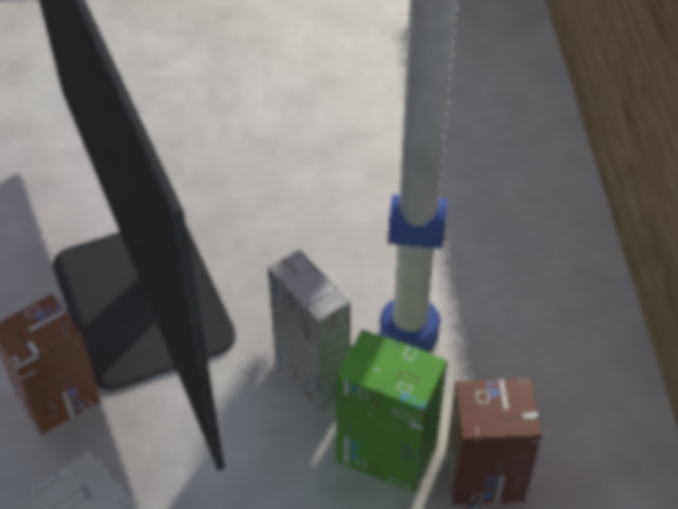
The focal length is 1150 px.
### the depth at the box at (308, 327)? Report lengths in m.
1.148

### How far away does the monitor at (143, 191) sit from the point where this was shot? Report lengths in m.
0.950

### need distance the monitor at (143, 191) to the box at (308, 327)
Report lengths in m.
0.268

### For this image, is the camera closer to the surface at (527, 433) or not, when compared with the surface at (417, 343)?
Yep

